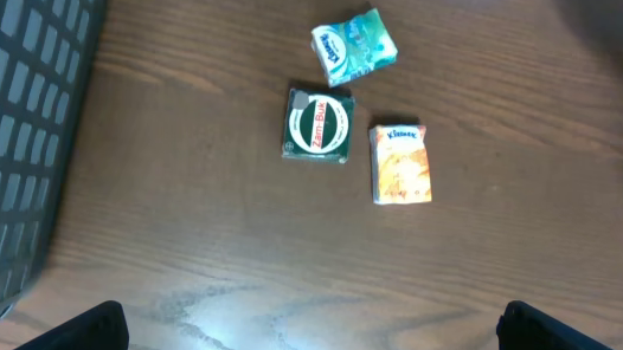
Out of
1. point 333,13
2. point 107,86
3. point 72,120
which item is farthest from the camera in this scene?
point 333,13

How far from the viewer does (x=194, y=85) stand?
1.243 feet

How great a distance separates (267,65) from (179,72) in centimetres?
8.6

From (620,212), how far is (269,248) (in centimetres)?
37.5

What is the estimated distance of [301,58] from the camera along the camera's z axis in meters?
0.392

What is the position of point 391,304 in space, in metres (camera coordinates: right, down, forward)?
(0.079, 0.128, 0.376)

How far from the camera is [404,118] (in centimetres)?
39.6

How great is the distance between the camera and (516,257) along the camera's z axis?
39.3cm

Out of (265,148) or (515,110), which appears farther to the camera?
(515,110)

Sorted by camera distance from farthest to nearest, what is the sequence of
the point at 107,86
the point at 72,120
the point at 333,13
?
the point at 333,13 → the point at 107,86 → the point at 72,120

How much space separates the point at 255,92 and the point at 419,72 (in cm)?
17.1

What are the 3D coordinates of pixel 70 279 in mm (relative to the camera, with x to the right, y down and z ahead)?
(-224, 97, 350)

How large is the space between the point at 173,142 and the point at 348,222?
18.8 cm

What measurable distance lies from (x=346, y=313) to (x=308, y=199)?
11.8cm

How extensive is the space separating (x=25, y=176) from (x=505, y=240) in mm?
431

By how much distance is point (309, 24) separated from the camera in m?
0.397

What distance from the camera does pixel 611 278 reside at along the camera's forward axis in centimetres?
40.0

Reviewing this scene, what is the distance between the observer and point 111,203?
0.360 m

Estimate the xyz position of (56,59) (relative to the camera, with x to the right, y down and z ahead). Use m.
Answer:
(-0.194, -0.088, 0.291)

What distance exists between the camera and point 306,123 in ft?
1.187

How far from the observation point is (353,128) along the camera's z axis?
0.390 metres

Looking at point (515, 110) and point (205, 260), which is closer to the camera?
point (205, 260)
